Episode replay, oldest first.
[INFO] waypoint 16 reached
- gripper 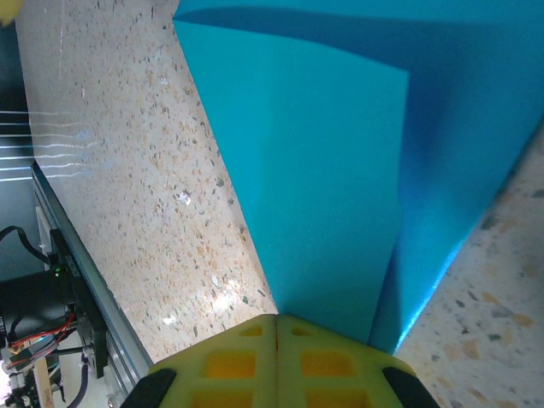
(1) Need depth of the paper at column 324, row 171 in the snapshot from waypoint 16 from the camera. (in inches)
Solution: 2.9 inches.
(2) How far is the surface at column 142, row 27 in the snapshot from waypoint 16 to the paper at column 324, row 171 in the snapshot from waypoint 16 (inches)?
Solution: 4.5 inches.
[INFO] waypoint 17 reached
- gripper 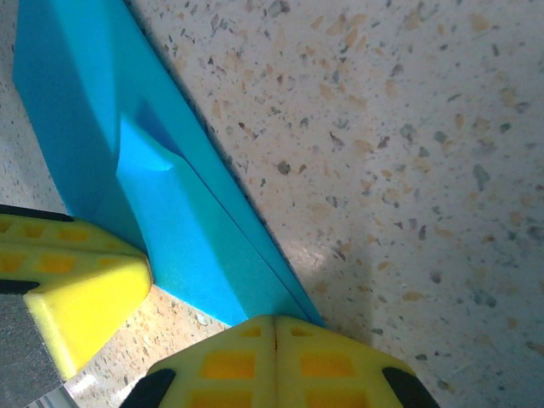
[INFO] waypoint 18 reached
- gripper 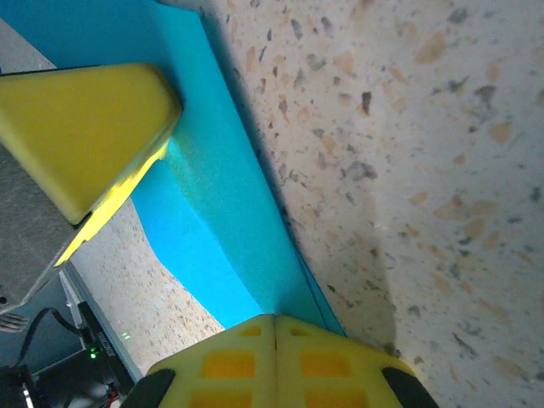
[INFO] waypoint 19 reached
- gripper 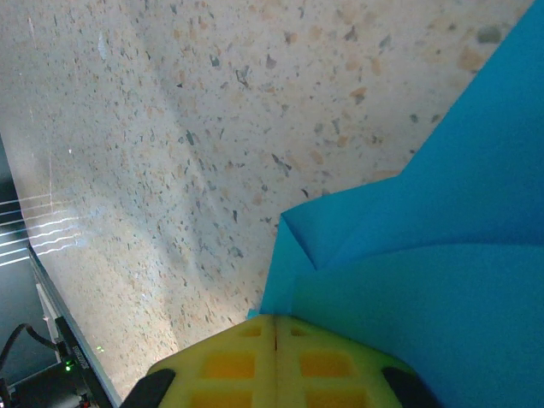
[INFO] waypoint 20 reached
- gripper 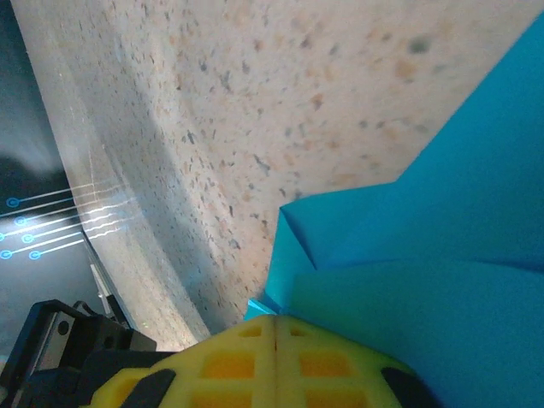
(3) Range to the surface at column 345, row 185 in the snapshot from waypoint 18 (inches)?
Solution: 2.5 inches.
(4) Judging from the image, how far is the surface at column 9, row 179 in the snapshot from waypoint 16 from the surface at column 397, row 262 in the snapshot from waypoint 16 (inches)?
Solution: 26.7 inches.
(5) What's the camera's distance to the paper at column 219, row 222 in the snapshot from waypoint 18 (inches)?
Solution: 4.0 inches.
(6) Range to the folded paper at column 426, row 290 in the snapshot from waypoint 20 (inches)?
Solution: 2.2 inches.
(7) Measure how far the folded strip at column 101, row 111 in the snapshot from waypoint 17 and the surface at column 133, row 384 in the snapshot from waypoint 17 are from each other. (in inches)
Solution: 4.8 inches.
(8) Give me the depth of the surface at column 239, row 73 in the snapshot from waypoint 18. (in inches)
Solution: 3.1 inches.
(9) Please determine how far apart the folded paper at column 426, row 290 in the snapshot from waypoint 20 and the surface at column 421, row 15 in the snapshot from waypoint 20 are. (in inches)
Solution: 1.6 inches.
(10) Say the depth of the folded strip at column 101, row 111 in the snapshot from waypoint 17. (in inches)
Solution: 4.9 inches.
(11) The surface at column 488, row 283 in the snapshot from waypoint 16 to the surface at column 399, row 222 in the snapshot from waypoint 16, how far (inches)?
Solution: 0.7 inches.
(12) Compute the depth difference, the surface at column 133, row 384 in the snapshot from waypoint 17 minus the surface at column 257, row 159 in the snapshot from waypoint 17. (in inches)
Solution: 2.5 inches.
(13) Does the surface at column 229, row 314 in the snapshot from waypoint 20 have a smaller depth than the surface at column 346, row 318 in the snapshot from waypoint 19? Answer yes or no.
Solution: No.
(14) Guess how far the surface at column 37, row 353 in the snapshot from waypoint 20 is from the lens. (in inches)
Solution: 5.3 inches.
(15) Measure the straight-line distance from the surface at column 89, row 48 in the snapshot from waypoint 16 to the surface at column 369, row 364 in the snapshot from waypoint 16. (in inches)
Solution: 9.0 inches.
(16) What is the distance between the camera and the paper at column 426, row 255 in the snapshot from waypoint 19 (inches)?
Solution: 2.1 inches.
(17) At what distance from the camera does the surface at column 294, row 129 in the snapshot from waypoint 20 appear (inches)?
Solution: 2.7 inches.
